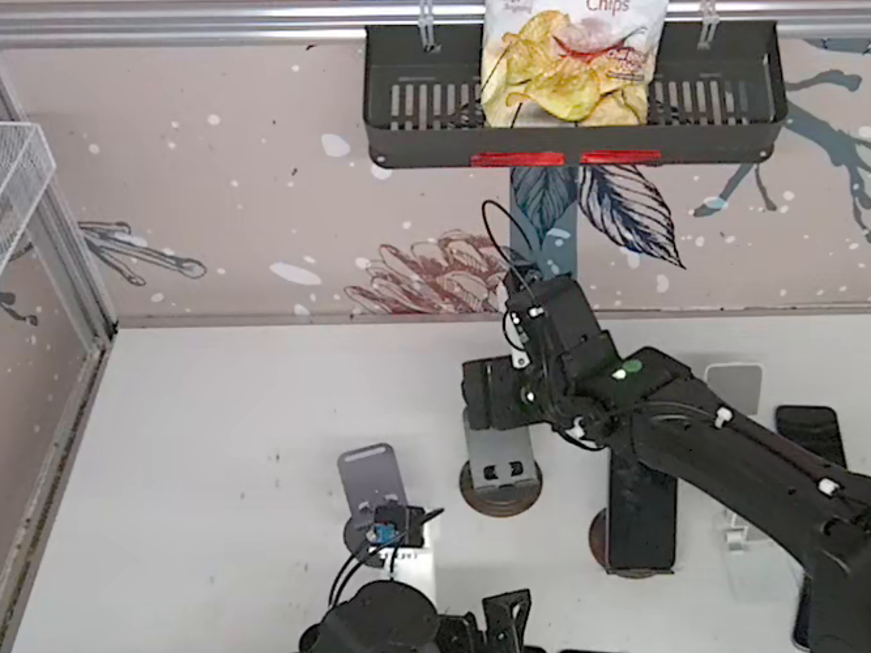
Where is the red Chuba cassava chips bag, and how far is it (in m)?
(571, 31), 0.874 m
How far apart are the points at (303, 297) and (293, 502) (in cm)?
31.4
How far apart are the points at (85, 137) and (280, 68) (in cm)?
24.6
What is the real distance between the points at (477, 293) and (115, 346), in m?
0.47
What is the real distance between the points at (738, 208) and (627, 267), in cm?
15.8
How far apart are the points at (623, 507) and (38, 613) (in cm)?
61.0
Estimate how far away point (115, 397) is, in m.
1.18
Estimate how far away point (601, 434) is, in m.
0.72
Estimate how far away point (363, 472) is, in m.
0.97
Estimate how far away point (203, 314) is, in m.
1.28
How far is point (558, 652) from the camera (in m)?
0.93
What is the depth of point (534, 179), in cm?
113.4
